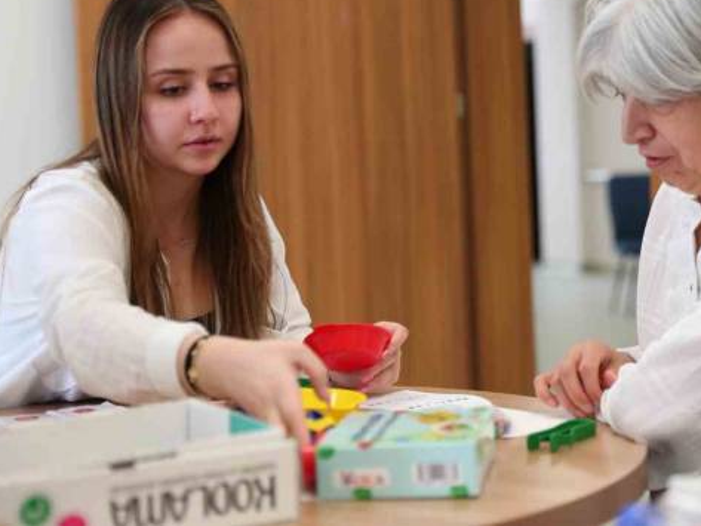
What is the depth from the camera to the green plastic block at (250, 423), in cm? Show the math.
Edge pixels: (228, 425), (268, 425)
Real span across the line of sight ~ 3.7 cm
Apparent span = 268 - 228 = 40 px
Focal length ~ 1250 px
Depth = focal length * real span / apparent span = 1250 * 3.7 / 40 = 115.6 cm
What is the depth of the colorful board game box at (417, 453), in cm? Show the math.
Edge pixels: (314, 454), (494, 451)
Real span across the line of sight ~ 17.7 cm
Apparent span = sqrt((494 - 314)**2 + (454 - 451)**2) = 180 px
Depth = focal length * real span / apparent span = 1250 * 17.7 / 180 = 122.9 cm
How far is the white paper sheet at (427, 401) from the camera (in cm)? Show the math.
Edge pixels: (366, 399), (491, 402)
Real span across the line of sight ~ 17.4 cm
Apparent span = sqrt((491 - 366)**2 + (402 - 399)**2) = 125 px
Depth = focal length * real span / apparent span = 1250 * 17.4 / 125 = 174.0 cm
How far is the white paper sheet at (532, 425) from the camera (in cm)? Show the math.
Edge pixels: (497, 411), (569, 419)
Real span across the line of sight ~ 9.3 cm
Apparent span = sqrt((569 - 497)**2 + (419 - 411)**2) = 72 px
Depth = focal length * real span / apparent span = 1250 * 9.3 / 72 = 161.5 cm
